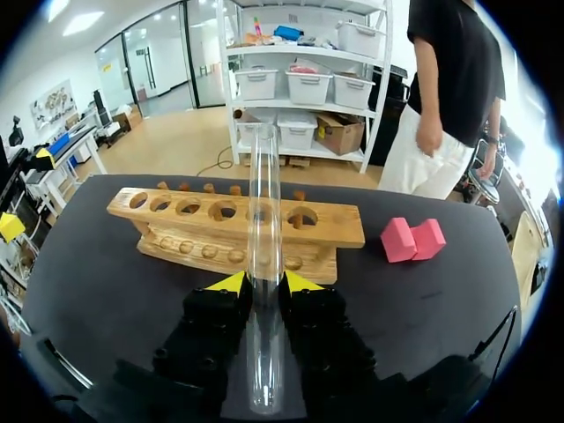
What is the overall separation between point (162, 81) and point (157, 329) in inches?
186.32

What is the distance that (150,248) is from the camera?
0.191m

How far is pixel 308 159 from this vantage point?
5.136 feet

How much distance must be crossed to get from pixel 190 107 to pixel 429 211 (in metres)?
3.773

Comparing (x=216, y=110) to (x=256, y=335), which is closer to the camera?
(x=256, y=335)

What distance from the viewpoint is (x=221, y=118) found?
8.187 ft

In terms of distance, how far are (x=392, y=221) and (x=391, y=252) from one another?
3.7 cm

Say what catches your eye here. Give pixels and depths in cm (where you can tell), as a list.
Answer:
- wooden rack [238,225]: 12.9 cm
- clear glass test tube [263,202]

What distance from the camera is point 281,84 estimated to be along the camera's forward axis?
126.9 cm

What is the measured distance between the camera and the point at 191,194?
15.2 centimetres

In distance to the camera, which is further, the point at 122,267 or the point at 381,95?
the point at 381,95

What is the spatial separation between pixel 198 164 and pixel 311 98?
3.966 feet

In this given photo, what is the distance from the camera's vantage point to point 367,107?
109.8 cm

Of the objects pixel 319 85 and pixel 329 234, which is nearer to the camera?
pixel 329 234

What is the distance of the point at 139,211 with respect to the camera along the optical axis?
138 millimetres

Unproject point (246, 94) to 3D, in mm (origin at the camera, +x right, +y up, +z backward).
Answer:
(-175, 793, -1162)

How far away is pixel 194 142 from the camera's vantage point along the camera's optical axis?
202.7 cm

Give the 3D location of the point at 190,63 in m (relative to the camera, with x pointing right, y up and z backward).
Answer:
(-1.375, 2.436, -2.299)
